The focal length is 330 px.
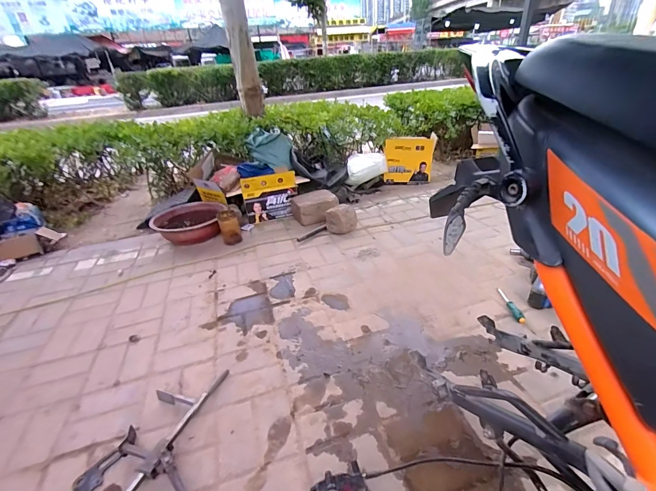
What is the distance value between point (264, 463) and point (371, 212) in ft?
4.685

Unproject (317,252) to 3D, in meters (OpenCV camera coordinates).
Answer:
(-0.047, 0.034, 1.570)

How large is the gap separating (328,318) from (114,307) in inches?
32.54

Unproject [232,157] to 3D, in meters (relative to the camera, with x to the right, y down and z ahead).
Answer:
(-0.620, -0.573, 2.212)

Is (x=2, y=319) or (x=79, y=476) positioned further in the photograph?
(x=2, y=319)

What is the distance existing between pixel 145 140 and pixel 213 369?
155.7cm

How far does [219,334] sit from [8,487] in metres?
0.564

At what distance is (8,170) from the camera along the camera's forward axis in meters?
1.707

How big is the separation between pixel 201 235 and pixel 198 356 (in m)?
0.788

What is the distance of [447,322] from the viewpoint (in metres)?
1.114

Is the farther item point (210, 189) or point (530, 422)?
point (210, 189)

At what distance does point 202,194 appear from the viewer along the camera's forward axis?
191.3 cm

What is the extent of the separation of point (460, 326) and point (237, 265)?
97.7 cm

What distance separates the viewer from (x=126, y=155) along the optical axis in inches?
81.63

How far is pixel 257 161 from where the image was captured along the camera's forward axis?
2.012m

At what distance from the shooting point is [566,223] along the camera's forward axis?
30.8 cm

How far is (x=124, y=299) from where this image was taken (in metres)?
1.358

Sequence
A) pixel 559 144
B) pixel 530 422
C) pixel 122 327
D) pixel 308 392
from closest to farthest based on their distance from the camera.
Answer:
pixel 559 144, pixel 530 422, pixel 308 392, pixel 122 327

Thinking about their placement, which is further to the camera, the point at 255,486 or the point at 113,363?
the point at 113,363

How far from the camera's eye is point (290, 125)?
94.89 inches

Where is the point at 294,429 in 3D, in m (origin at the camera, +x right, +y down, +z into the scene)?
(-0.083, 0.458, 0.822)

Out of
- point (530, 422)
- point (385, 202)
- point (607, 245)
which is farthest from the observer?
point (385, 202)

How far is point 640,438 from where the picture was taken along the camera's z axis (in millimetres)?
296
